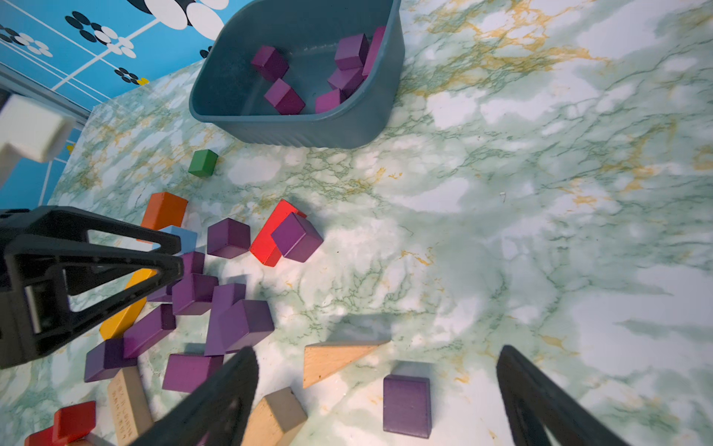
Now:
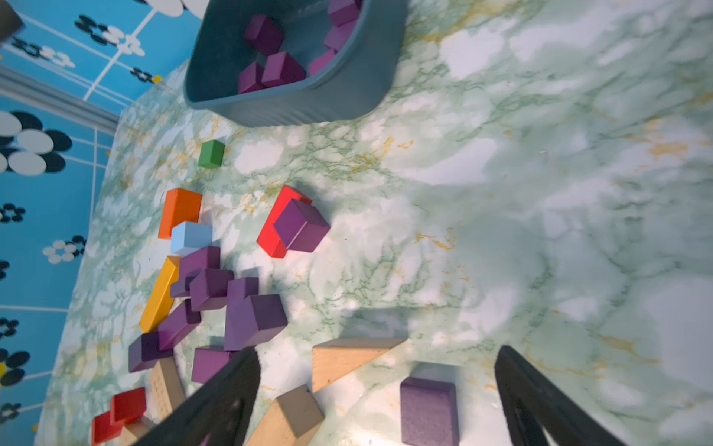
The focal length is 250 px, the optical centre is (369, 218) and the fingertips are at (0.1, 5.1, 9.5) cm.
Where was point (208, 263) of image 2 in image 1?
[192, 268]
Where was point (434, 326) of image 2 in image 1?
[413, 330]
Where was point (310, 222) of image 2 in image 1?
[308, 234]
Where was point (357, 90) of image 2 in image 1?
[359, 127]
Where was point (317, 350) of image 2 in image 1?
[309, 349]
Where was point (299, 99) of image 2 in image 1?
[307, 128]
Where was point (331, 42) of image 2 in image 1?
[336, 83]
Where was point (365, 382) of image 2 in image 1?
[349, 381]
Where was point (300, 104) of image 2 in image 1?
[306, 131]
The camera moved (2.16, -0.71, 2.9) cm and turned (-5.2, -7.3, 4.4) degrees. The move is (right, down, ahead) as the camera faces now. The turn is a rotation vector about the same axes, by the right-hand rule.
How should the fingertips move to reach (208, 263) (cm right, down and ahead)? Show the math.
Same point in image 1: (192, 268)
Lens distortion: small
Corrected for the turn = (192, 268) rotated by (5.2, 7.3, -4.4) degrees = (241, 253)
Shift in x = 241 - 208 = 33 px
Pixels from centre = 241 - 369 = -128 px
Depth = (focal length · move right - pixels from centre · move ahead) / shift = (250 · 2.16 - (-128) · 2.9) / 33 = (540 - (-371.2)) / 33 = 911.2 / 33 = 27.6 cm
Right of the camera ≈ -18.0 cm
Down from the camera ≈ 4.7 cm
Offset = (right, down, depth) - fingertips = (-18.0, 4.7, 27.6) - (0.1, 5.1, 9.5) = (-18.1, -0.4, 18.1) cm
Between the fingers? no
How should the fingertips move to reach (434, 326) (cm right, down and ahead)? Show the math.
Same point in image 1: (413, 330)
Lens distortion: small, but non-square pixels can throw off triangulation
Depth ≈ 16.3 cm
Right of the camera ≈ 4.2 cm
Down from the camera ≈ 6.6 cm
Offset = (right, down, depth) - fingertips = (4.2, 6.6, 16.3) - (0.1, 5.1, 9.5) = (4.1, 1.5, 6.8) cm
Between the fingers? no
